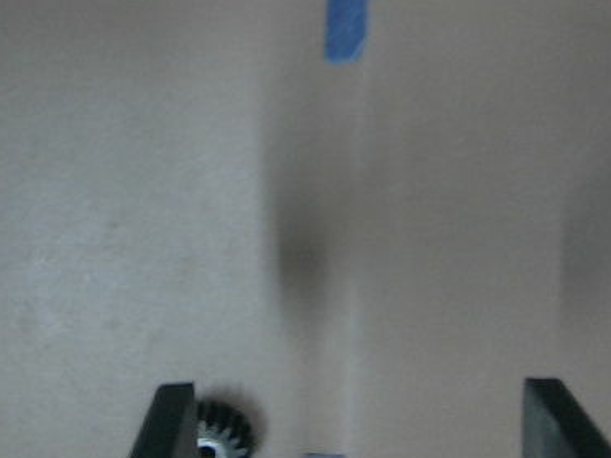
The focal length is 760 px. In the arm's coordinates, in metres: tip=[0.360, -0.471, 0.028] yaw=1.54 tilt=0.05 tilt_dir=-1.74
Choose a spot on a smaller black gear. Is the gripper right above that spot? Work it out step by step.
Smaller black gear: at (225, 435)
Going straight down, the gripper lands at: (354, 354)
Gap right in the image ≈ -0.032 m
Gap up in the image ≈ -0.020 m
Image right, in the arm's axes = (cos(yaw), sin(yaw)) = (cos(1.54), sin(1.54)) = (0.031, 1.000)
Image up, in the arm's axes = (-sin(yaw), cos(yaw)) = (-1.000, 0.031)
Move = gap right × image right + gap up × image up = -0.032 × (0.031, 1.000) + (-0.020) × (-1.000, 0.031) = (0.019, -0.033) m
Goal = tip + move = (0.360, -0.471) + (0.019, -0.033) = (0.379, -0.504) m
Length of the move = √(0.019² + (-0.033)²) = 0.038 m
Lined up (within 0.02 m)? 0.038 ≥ 0.02, so no
